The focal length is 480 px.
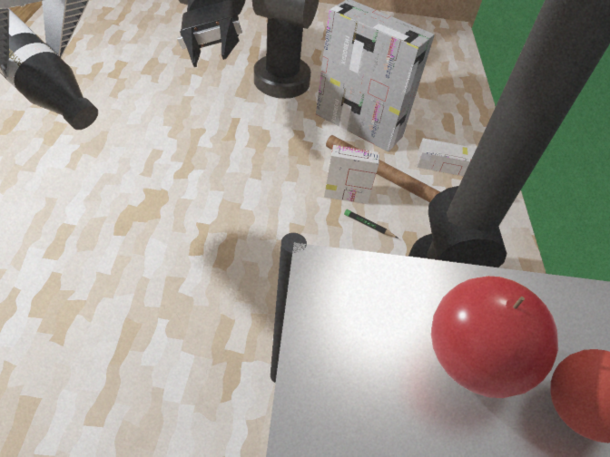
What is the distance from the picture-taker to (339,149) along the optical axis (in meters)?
0.754

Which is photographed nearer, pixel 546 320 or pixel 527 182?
pixel 546 320

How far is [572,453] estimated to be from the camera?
30.7 cm

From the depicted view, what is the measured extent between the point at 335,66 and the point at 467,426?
692 mm

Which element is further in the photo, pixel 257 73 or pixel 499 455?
pixel 257 73

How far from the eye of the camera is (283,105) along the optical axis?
97.0 centimetres

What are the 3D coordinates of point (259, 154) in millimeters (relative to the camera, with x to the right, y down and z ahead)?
(-83, -134, 869)

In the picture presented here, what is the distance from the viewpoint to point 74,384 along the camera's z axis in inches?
22.75

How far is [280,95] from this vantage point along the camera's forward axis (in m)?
0.975

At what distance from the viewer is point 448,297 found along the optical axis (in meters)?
0.314

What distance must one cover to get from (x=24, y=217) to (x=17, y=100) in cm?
30.6

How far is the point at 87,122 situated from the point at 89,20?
78.9 centimetres

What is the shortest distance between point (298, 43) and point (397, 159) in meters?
0.296

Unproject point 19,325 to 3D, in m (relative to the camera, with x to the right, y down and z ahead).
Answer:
(-0.365, 0.125, 0.619)

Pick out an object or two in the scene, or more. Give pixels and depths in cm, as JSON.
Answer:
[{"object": "box", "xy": [370, 72], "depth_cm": 82.3}, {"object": "ball", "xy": [602, 395], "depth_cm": 28.1}, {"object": "bottle", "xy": [37, 72], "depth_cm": 44.9}, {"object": "pencil", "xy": [368, 223], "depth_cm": 77.3}]

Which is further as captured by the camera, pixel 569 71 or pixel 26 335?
pixel 26 335

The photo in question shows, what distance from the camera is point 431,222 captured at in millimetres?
664

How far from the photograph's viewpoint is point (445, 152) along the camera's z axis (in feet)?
2.826
